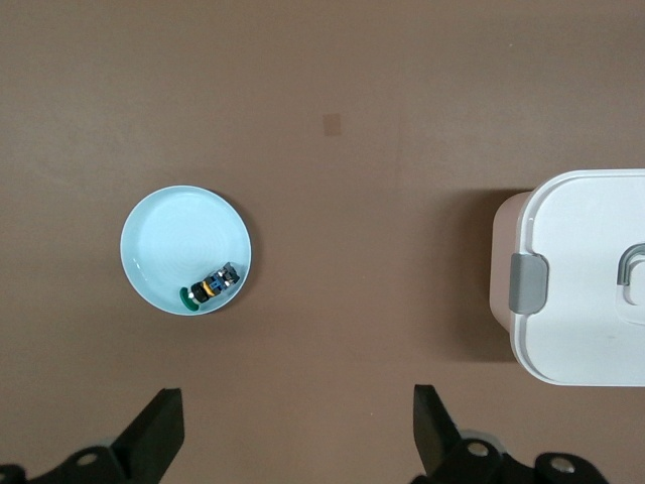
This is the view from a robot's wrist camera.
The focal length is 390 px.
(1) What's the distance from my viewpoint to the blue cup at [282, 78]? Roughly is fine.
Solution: not in view
(2) How much distance separates the camera from the spot at pixel [280, 437]? Roughly is fine.
Solution: 60 cm
(3) So how far away from us is the spot at pixel [275, 333] in this picture? Roughly is fine.
Solution: 58 cm
